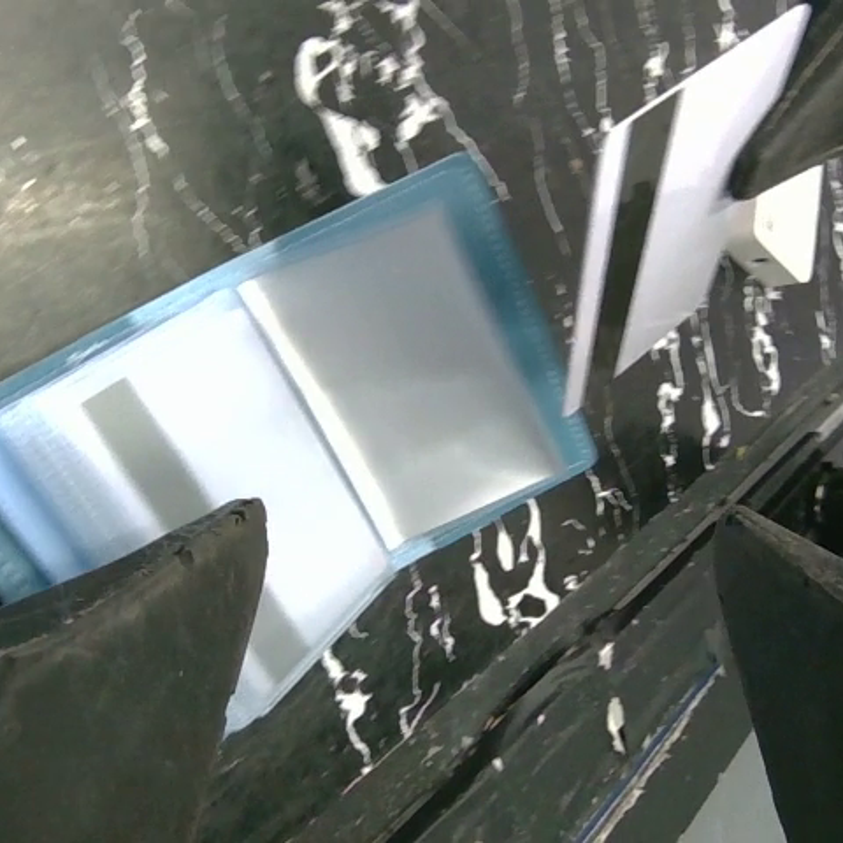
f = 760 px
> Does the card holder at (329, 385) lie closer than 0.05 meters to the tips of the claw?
No.
